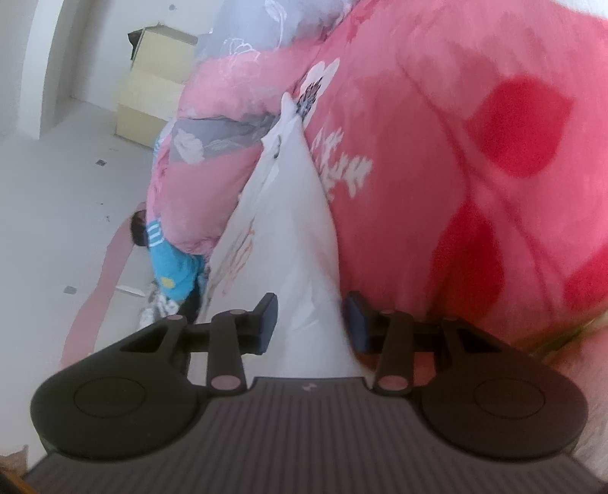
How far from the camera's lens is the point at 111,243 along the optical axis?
1.435m

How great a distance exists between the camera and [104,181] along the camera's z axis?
1738mm

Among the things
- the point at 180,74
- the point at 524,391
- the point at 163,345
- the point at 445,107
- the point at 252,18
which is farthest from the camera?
the point at 180,74

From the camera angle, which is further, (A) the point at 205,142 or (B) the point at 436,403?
(A) the point at 205,142

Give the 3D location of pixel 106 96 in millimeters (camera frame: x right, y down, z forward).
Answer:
(-2109, -1440, 2112)

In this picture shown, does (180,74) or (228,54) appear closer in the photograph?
(228,54)

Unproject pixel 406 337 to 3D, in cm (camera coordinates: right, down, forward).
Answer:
(2.7, 2.9, 7.4)

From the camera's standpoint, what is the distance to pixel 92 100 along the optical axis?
210.2 cm

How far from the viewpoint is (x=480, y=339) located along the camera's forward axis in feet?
0.216

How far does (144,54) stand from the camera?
1628 mm

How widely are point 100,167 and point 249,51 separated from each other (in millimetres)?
2092

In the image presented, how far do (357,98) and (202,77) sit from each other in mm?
466

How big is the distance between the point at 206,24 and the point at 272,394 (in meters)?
2.711

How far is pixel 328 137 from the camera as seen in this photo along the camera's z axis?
0.245 meters

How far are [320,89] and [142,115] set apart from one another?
229.3 cm

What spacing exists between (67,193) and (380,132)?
2248 mm

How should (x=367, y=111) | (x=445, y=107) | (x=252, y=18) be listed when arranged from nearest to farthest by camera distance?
(x=445, y=107)
(x=367, y=111)
(x=252, y=18)

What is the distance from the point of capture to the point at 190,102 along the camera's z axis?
557mm

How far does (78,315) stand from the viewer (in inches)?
41.35

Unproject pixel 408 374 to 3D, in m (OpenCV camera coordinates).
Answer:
(0.023, 0.032, 0.058)

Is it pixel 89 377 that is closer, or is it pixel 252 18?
pixel 89 377

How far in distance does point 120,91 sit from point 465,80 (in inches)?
104.18

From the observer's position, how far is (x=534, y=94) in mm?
69
